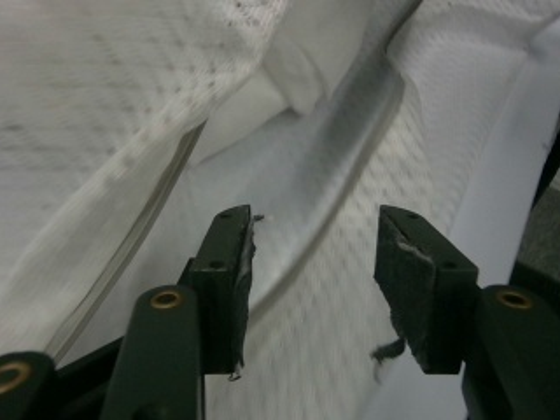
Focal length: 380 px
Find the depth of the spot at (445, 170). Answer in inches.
7.3 inches.

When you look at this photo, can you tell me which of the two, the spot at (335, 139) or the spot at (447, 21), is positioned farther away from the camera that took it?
The spot at (447, 21).

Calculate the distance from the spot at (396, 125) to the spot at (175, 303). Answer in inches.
6.2 inches.

